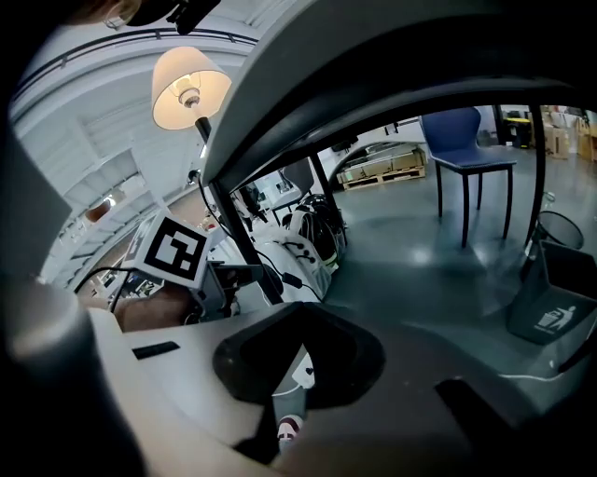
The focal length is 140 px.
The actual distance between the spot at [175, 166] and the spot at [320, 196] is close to 174.4 inches.
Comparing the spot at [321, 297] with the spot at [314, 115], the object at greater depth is the spot at [321, 297].
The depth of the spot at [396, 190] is 54.6 inches.
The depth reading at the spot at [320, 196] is 42.2 inches.
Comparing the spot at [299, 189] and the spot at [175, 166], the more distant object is the spot at [175, 166].
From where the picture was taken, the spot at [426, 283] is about 20.0 inches away.
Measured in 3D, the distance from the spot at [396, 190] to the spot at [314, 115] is 67.2 inches.
